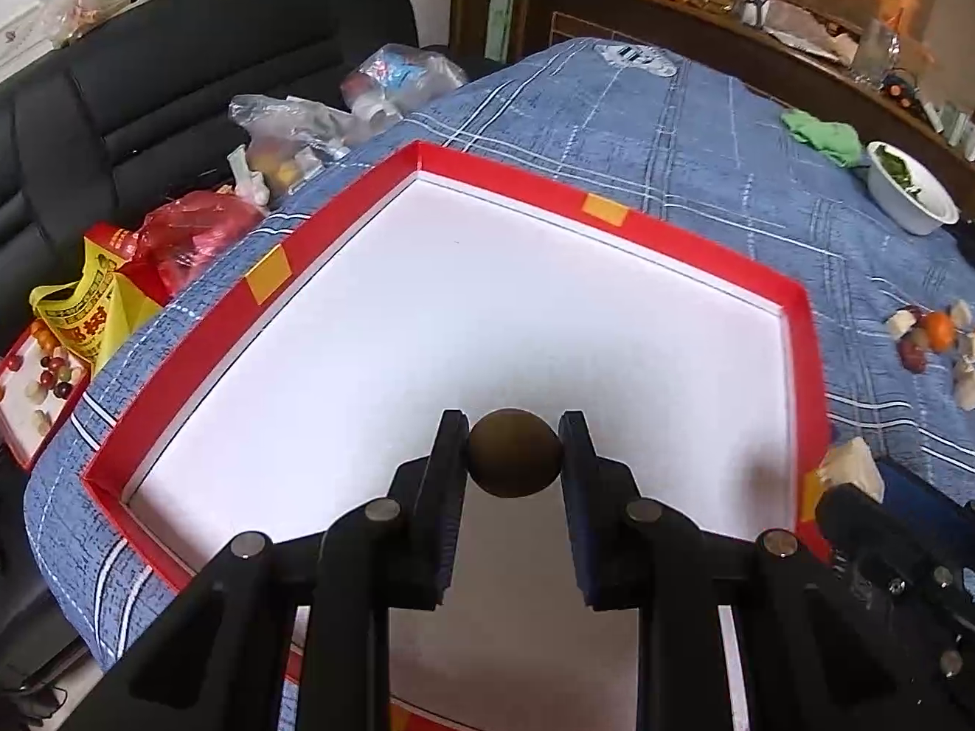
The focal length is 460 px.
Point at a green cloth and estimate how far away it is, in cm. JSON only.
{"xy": [839, 141], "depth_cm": 46.2}
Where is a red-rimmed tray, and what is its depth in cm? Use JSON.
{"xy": [462, 282], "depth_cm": 21.5}
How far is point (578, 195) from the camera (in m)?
0.25
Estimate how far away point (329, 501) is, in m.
0.14
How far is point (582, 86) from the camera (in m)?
0.42
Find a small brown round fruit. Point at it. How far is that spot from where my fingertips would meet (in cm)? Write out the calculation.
Where the fingertips would meet: pixel (511, 425), depth ≈ 13.1 cm
Small brown round fruit: pixel (515, 454), depth ≈ 9.8 cm
Forward = object depth − fingertip depth = 9.8 − 13.1 = -3.3 cm
Right of the fingertips ≈ 0.1 cm
Down from the fingertips ≈ -0.2 cm
Total distance = √(forward² + right² + down²) = √((-3.3)² + 0.1² + (-0.2)²) = 3.3 cm
